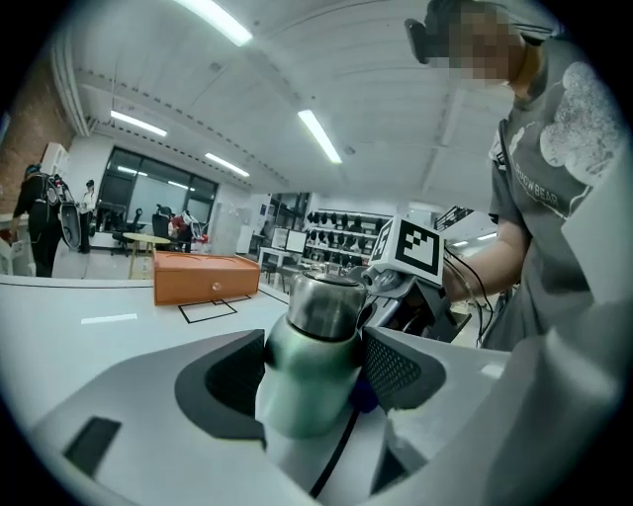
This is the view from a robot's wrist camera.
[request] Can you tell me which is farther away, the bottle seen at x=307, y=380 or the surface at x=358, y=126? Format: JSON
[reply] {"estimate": "surface at x=358, y=126"}
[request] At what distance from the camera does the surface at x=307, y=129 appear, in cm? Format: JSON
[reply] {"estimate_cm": 208.3}
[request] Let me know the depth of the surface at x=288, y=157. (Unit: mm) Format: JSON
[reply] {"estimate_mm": 3037}
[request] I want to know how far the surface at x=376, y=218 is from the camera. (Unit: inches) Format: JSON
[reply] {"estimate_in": 117.0}
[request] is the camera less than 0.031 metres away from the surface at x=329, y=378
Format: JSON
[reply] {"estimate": false}
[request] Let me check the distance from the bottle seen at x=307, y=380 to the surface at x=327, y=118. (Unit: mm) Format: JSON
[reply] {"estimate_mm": 2737}
